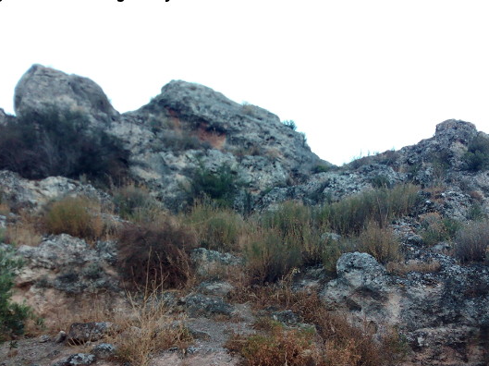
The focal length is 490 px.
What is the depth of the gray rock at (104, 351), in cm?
593.0
